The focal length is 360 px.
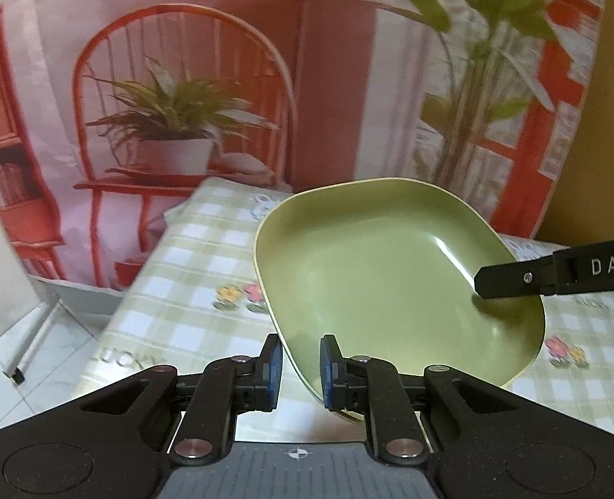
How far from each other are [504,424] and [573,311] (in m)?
0.562

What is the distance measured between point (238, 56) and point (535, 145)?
537 mm

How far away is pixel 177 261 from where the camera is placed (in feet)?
1.505

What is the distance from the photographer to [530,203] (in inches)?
23.23

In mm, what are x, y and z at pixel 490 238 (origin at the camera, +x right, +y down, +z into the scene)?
(108, -6, 185)

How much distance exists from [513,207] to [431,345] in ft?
1.891

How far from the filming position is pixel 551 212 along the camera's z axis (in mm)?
603

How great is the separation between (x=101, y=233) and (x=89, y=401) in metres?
0.764

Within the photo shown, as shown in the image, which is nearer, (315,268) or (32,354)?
(315,268)

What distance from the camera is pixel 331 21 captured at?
1.436ft

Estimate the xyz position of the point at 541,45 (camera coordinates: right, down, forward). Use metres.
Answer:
(0.387, -0.330, 0.405)

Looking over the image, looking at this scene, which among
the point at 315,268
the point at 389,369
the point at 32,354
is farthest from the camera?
the point at 32,354

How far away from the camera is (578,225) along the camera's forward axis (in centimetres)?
60.7

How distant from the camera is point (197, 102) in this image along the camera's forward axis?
54.6cm

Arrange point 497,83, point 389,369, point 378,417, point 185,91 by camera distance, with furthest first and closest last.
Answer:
point 185,91 > point 497,83 > point 389,369 > point 378,417

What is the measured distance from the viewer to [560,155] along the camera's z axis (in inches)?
20.34

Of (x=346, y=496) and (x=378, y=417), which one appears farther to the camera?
(x=378, y=417)

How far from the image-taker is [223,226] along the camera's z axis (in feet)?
1.743

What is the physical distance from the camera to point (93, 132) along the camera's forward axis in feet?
1.859

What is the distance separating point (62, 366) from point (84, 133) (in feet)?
2.221

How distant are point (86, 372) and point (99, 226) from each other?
0.494m

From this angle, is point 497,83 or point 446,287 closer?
point 446,287

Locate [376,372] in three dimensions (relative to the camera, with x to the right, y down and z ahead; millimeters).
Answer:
(19, 34, 91)
